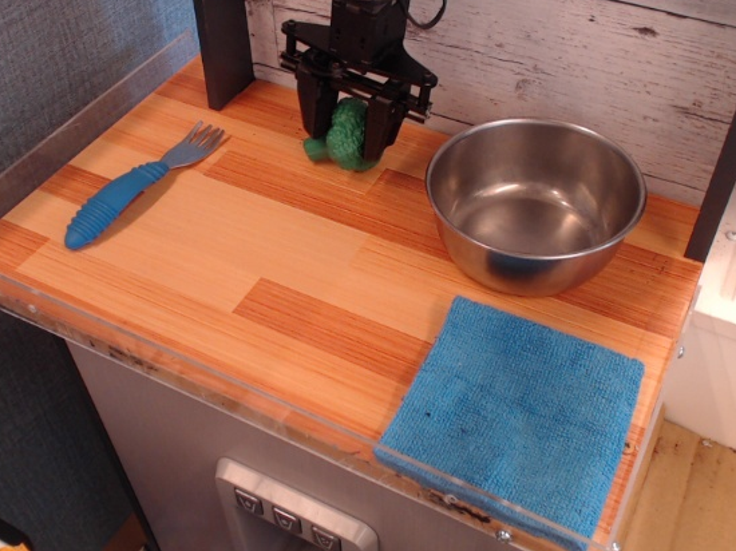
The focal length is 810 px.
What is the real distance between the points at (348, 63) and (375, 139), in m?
0.051
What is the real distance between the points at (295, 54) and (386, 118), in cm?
7.4
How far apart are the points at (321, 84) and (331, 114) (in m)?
0.035
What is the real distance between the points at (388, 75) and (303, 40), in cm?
5.9
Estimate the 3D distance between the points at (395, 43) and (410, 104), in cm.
4.0
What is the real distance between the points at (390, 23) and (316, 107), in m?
0.075
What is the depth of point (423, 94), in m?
0.470
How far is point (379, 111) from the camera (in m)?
0.479
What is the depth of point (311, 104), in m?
0.504
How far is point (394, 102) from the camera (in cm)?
47.3
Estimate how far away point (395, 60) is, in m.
0.476
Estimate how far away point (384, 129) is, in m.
0.486
